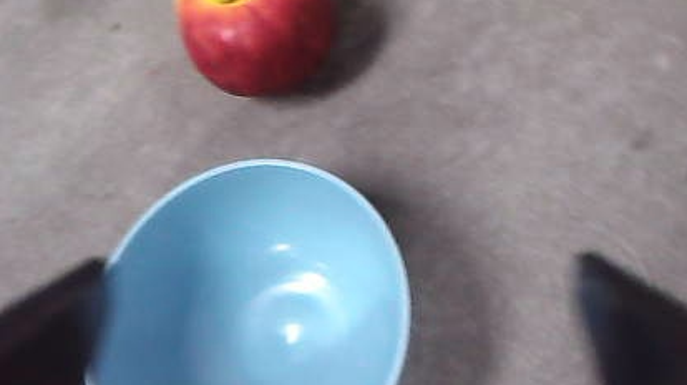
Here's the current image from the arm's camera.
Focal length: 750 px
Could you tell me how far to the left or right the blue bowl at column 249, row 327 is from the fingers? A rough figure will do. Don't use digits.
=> Left: four centimetres
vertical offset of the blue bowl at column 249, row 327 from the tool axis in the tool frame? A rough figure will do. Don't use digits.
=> Down: thirteen centimetres
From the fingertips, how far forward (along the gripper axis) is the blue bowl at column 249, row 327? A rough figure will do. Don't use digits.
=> Sixteen centimetres
